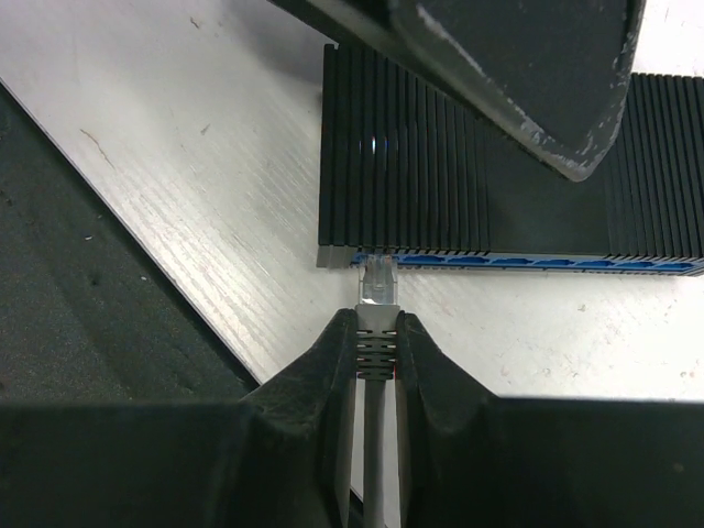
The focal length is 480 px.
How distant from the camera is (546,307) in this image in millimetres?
174

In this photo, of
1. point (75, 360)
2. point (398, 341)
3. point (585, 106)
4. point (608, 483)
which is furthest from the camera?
point (75, 360)

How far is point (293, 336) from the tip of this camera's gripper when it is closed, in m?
0.04

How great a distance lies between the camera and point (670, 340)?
17.6 centimetres

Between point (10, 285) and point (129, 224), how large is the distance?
0.04 meters

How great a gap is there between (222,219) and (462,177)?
8.3 cm

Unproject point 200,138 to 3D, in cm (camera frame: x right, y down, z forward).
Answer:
(-5.3, -4.4, 17.1)

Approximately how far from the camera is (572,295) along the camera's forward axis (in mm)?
175

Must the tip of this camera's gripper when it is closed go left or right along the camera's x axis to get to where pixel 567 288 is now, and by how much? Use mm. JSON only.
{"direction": "right", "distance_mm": 74}

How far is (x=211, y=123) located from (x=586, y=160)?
0.13 metres

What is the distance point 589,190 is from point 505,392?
0.08 meters

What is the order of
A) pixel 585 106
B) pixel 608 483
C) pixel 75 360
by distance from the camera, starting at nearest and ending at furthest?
1. pixel 608 483
2. pixel 585 106
3. pixel 75 360

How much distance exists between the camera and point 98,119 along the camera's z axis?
170 millimetres

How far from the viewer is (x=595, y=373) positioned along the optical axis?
17.4 centimetres

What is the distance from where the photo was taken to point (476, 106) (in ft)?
0.23

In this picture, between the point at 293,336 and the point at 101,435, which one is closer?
the point at 101,435

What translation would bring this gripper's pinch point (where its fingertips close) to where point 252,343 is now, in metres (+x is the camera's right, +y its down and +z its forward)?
(-0.042, 0.010, 0.019)

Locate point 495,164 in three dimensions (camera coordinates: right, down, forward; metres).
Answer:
(0.046, -0.032, 0.149)

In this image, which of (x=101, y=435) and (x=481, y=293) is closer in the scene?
(x=101, y=435)

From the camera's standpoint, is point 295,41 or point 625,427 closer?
point 625,427

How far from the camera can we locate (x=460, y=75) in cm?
6.1

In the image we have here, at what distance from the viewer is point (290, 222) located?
0.17 m

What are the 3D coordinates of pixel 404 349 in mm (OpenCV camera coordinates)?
(12, 19, 108)

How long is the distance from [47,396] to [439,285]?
0.448 feet

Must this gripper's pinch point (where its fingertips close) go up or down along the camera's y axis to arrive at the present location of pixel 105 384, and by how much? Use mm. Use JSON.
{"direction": "down", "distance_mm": 22}

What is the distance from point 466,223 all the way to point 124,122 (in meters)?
0.12

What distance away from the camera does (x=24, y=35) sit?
0.17 meters
